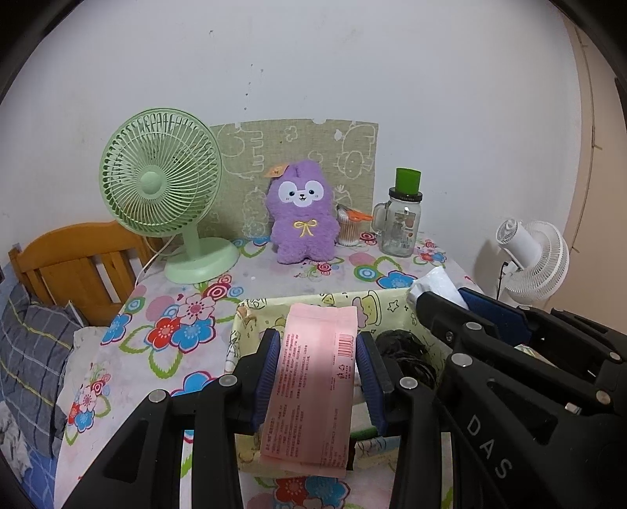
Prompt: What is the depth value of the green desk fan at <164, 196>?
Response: 29.3 centimetres.

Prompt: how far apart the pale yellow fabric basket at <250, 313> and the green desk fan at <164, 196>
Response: 23.0 centimetres.

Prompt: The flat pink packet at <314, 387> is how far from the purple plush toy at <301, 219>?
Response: 38.5 centimetres.

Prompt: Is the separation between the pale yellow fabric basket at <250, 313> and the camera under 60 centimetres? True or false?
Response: True.

